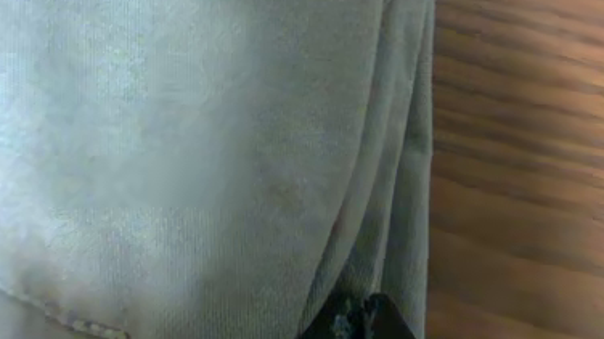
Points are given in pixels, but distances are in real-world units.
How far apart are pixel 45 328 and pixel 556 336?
10.0 cm

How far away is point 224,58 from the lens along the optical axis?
0.341 feet

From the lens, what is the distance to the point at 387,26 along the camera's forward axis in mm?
105

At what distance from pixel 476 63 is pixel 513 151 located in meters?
0.02

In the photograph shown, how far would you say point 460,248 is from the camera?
10.6 cm

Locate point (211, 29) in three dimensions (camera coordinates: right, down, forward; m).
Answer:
(-0.018, -0.028, 0.104)

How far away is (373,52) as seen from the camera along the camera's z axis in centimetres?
10.4

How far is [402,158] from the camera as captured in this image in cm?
10.5

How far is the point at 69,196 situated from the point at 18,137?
0.049 feet

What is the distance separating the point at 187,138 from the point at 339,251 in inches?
1.44

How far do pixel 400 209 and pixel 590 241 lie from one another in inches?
1.67

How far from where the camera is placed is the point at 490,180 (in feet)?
0.35

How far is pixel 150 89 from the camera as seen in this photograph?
4.11 inches

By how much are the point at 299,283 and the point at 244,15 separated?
53mm

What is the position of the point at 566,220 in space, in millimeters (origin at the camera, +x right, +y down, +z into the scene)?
(57, 11, 107)

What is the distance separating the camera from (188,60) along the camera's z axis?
0.10 meters

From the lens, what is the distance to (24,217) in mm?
104

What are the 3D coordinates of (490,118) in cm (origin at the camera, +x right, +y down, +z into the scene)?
(4.1, -1.1, 11.0)
